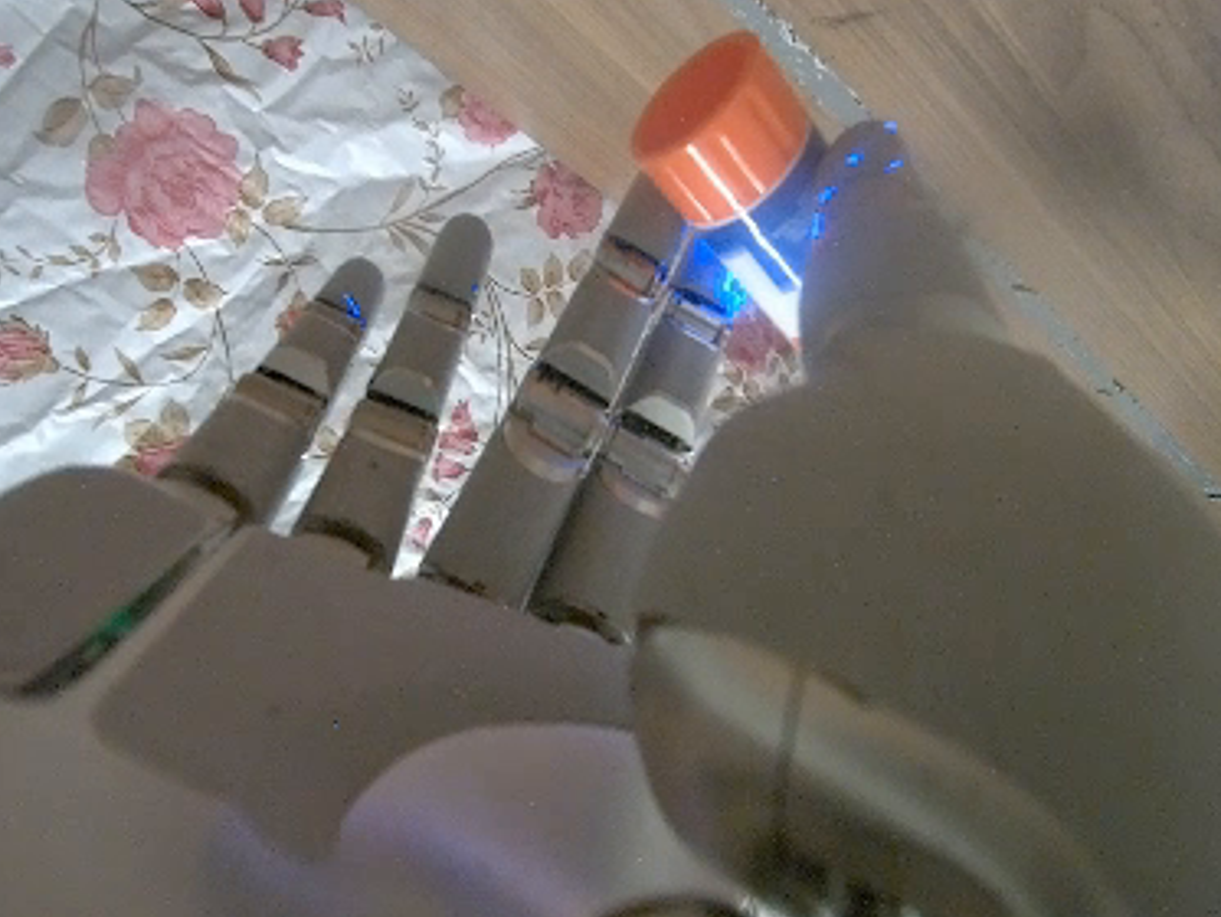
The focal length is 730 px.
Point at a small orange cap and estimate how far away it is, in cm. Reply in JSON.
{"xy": [718, 139], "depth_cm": 11.6}
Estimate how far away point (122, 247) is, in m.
0.432
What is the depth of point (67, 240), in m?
0.419
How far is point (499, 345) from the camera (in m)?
0.533
